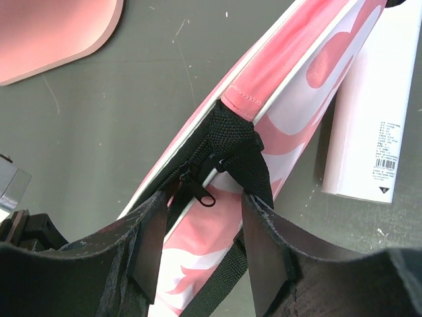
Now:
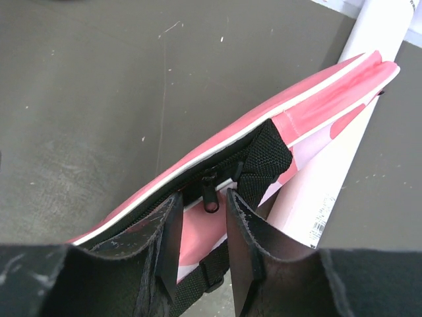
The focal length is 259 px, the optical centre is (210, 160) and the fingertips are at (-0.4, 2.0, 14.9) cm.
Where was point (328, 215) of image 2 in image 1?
[396, 147]
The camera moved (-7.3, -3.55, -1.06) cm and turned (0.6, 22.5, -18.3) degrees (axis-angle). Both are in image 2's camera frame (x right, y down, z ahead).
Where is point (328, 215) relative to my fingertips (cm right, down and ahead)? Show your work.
Match in image 1: (396, 147)
Lens distortion: small
With the camera's turn undone = (396, 147) rotated by (-0.6, -22.5, 18.3) degrees = (267, 186)
Disparity in x = 267 - 328 = -61 px
Pixels from centre = 267 - 210 = 57 px
Depth = (focal length * move right - pixels from centre * move ahead) / disparity = (259 * (-7.3) - 57 * (-1.06)) / (-61) = (-1890.7 - (-60.42)) / (-61) = -1830.28 / (-61) = 30.0 cm
Right of the camera = (x - centre x) * depth / focal length = (328 - 210) * 30.0 / 259 = 13.7 cm
Down from the camera = (y - centre y) * depth / focal length = (215 - 160) * 30.0 / 259 = 6.4 cm
Offset = (right, down, depth) - fingertips = (13.7, 6.4, 30.0) - (-0.4, 2.0, 14.9) = (14.1, 4.4, 15.1) cm
Is that point where the fingertips would close? no
